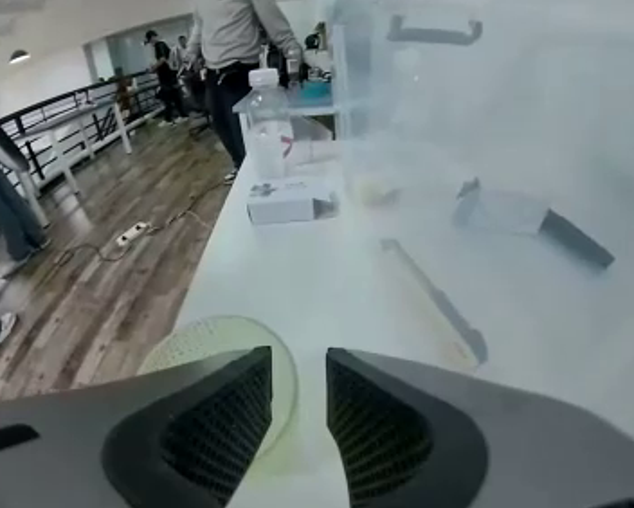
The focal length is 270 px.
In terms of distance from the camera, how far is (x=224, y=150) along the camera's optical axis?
106.67 inches

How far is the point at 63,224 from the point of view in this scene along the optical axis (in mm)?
1712

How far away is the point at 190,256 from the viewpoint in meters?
1.459

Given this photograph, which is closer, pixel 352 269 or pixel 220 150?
pixel 352 269

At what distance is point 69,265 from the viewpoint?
1.367m

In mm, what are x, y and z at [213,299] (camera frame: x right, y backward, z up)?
(-102, -258, -47)

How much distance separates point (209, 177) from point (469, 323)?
7.810ft

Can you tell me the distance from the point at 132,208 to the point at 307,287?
2.198m

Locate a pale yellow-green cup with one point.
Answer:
(197, 343)

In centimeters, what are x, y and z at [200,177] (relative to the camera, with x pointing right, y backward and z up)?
(-103.7, -222.4, 67.8)

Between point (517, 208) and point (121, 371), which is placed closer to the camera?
point (517, 208)

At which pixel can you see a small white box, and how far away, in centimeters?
(290, 200), 33.6 centimeters

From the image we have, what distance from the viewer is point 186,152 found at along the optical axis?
275.2 cm

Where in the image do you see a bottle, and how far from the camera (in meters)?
(267, 103), 0.329 meters

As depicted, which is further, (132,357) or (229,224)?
(132,357)

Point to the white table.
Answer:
[308,276]

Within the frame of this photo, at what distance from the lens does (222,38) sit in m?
1.091

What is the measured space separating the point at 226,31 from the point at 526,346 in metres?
1.613

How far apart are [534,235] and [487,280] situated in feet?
0.405

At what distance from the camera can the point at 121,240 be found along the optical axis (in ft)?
5.006

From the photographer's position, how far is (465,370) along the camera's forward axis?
0.659ft
